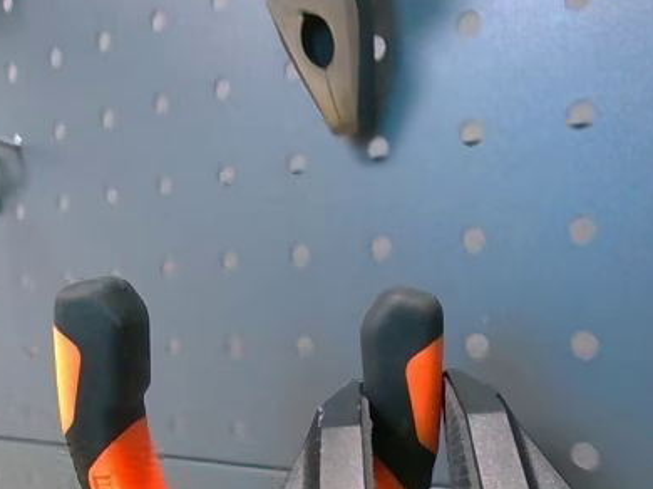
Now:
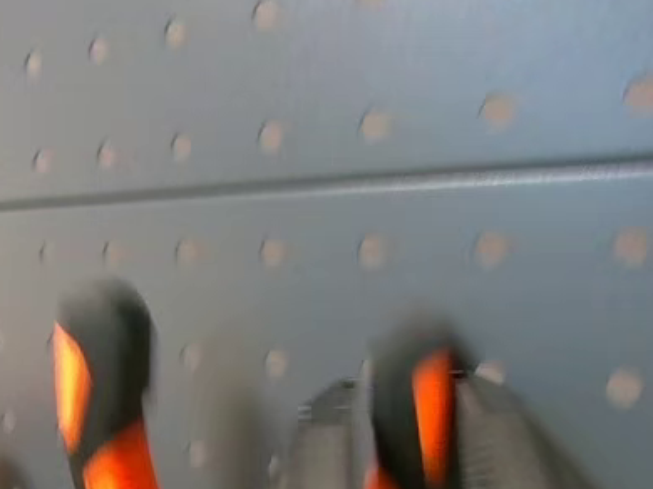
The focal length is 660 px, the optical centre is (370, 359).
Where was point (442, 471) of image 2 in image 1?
out of view
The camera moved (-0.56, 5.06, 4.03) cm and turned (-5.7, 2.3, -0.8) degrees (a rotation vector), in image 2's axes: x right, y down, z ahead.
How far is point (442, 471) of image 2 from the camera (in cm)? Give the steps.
Same point in image 1: out of view, so can't triangulate
Estimated depth ≈ 13.6 cm
